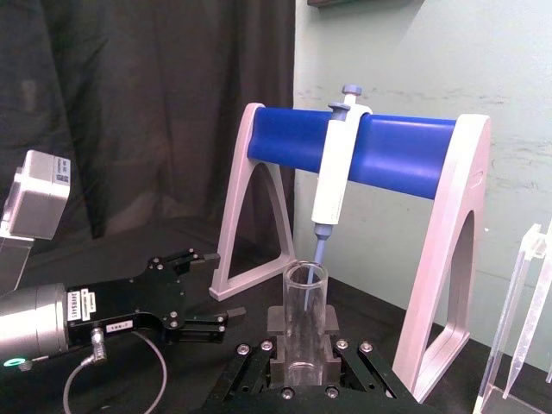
Which one's further back, point (144, 104) or point (305, 72)? -> point (305, 72)
quick q: point (518, 349) under 6 inches from the cam? Write 1 for yes and 0 for no. -> 0
closer one? point (366, 162) / point (147, 86) -> point (366, 162)
